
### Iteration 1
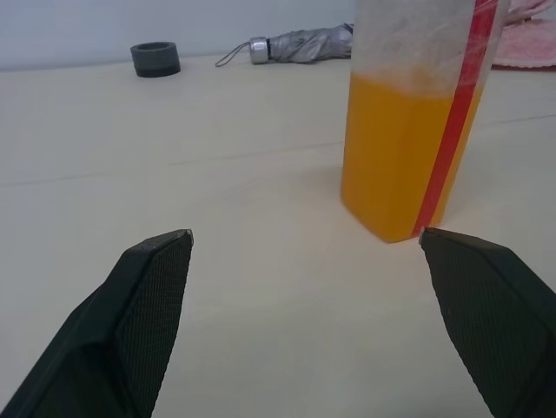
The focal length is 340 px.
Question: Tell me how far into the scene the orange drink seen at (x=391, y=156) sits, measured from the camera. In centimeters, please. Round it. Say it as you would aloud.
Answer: seventeen centimetres

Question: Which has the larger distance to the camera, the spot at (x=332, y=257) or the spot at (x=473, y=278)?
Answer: the spot at (x=332, y=257)

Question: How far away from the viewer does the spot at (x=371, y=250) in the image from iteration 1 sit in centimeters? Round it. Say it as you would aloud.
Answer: nineteen centimetres


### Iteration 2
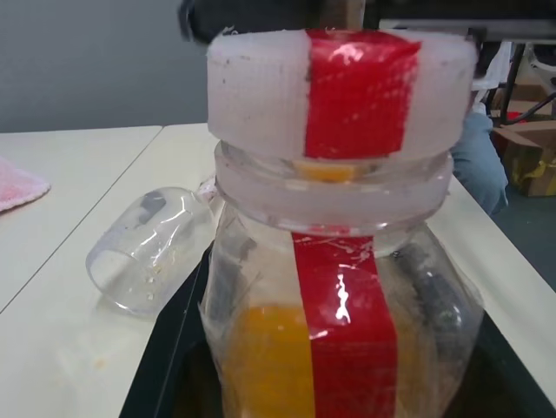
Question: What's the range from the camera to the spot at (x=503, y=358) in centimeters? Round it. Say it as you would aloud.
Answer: six centimetres

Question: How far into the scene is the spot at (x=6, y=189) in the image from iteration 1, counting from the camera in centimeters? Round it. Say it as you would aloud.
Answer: twenty-five centimetres

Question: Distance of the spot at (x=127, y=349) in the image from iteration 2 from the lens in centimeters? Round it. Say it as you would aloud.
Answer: twenty-two centimetres


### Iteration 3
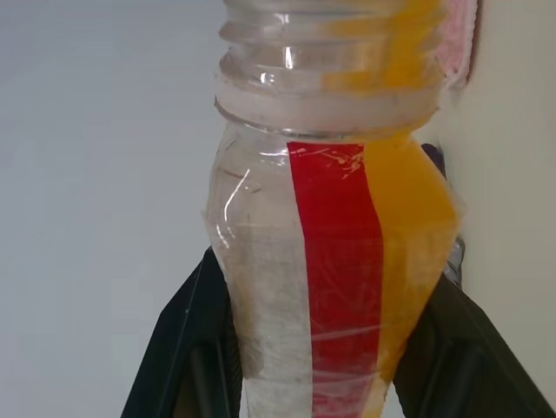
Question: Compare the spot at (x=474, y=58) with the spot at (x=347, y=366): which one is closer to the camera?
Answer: the spot at (x=347, y=366)

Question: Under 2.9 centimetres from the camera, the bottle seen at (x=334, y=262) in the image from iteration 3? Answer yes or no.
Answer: no

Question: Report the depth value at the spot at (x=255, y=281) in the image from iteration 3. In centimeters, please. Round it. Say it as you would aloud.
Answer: six centimetres

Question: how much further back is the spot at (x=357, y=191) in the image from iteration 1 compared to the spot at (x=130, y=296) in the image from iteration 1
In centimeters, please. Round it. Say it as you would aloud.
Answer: fourteen centimetres

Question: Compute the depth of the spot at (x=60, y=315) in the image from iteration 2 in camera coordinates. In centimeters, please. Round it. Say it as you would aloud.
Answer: twenty-four centimetres

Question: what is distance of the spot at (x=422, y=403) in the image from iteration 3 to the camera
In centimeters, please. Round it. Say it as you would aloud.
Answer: seven centimetres

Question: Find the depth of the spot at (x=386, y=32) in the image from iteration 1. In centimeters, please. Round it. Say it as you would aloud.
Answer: fifteen centimetres

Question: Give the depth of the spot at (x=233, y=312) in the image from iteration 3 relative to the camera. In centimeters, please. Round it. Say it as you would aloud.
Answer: seven centimetres

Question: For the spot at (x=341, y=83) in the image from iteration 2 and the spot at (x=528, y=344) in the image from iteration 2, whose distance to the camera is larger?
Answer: the spot at (x=528, y=344) in the image from iteration 2

